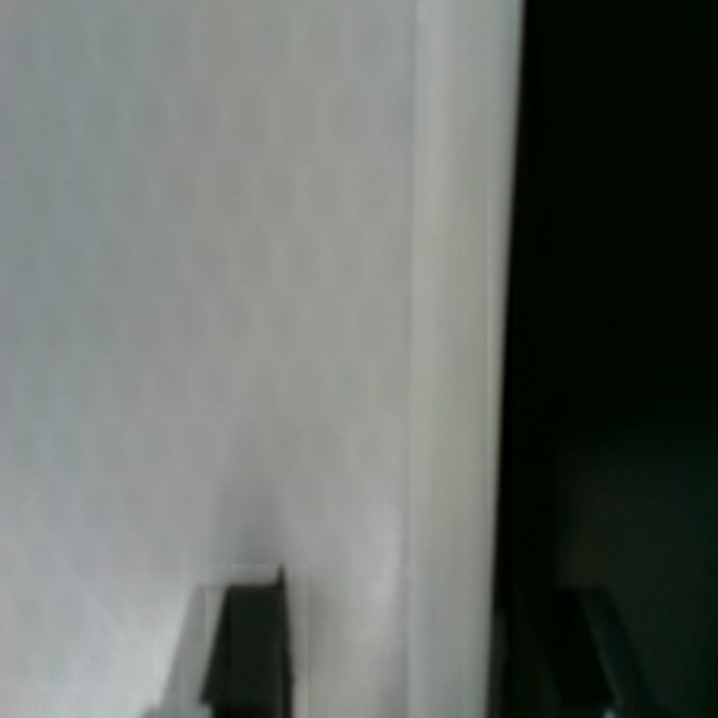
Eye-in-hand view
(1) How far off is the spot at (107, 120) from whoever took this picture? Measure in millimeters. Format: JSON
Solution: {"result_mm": 79}
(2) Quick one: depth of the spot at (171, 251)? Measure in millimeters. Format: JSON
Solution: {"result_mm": 83}
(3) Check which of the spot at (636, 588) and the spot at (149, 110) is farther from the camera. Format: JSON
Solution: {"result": "spot at (636, 588)"}
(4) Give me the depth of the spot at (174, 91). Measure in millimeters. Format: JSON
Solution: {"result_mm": 78}
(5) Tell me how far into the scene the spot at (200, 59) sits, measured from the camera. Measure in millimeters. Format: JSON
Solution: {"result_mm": 77}
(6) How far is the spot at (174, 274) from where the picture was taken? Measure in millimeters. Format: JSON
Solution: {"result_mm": 84}
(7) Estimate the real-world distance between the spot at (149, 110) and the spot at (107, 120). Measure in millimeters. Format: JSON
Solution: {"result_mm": 7}
